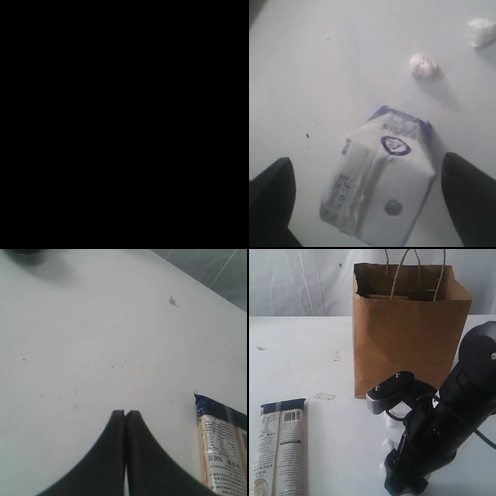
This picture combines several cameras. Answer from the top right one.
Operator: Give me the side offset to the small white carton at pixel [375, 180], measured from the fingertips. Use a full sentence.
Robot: In the left-right direction, the small white carton at pixel [375, 180] is displaced from the claw by 0.5 cm to the right.
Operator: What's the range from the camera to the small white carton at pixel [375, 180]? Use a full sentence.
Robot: Along the camera's viewing axis, the small white carton at pixel [375, 180] is 10.3 cm out.
